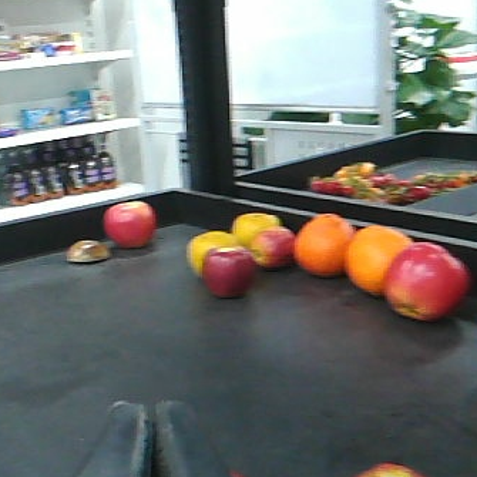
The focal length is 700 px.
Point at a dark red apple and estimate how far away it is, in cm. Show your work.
Location: (128, 222)
Edge pixels: (104, 224), (155, 224)
Size in pixels = 155 - 104 = 51 px
Actual size ≈ 9.5 cm
Depth = focal length × actual size / size in pixels = 700 × 9.5 / 51 = 130.4 cm
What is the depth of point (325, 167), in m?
1.70
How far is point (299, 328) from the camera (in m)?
0.90
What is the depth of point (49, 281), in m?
1.17
